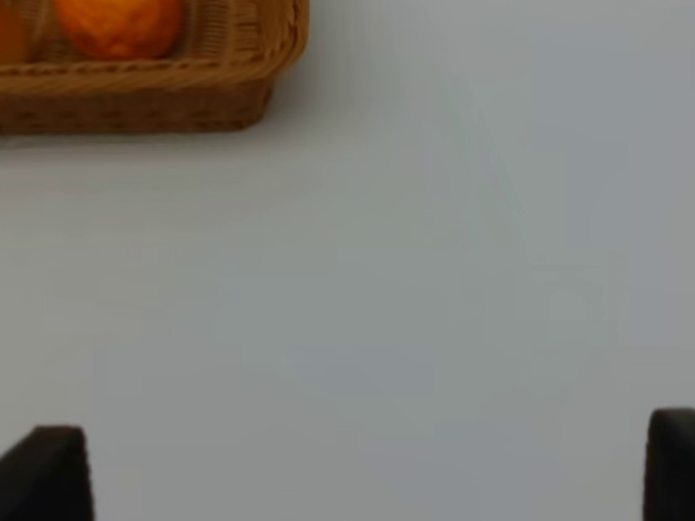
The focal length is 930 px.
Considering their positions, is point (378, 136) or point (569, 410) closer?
point (569, 410)

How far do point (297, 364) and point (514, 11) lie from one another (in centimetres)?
31.2

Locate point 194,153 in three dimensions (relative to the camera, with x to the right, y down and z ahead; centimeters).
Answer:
(-8.9, -6.3, 53.8)

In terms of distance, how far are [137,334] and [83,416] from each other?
4.9cm

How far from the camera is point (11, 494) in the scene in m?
0.109

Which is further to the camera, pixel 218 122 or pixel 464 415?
pixel 218 122

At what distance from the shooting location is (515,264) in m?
0.487

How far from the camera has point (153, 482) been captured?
41.0 centimetres

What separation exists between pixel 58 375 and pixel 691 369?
0.300 meters

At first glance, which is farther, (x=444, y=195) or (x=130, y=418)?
(x=444, y=195)

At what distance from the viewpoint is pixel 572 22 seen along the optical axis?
0.617 m

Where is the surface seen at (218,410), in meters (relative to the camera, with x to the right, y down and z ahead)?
(-0.059, 0.069, 0.432)

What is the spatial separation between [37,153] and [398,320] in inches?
9.31

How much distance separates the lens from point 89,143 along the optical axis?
542mm

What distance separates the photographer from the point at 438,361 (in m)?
0.449

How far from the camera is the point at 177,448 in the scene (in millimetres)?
420

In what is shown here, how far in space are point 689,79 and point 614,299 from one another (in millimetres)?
187

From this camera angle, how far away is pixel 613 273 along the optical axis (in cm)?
48.4

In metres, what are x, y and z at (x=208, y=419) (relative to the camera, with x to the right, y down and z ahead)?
(-0.064, 0.073, 0.429)

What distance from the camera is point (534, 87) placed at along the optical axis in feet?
1.890

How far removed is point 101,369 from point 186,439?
0.058 metres
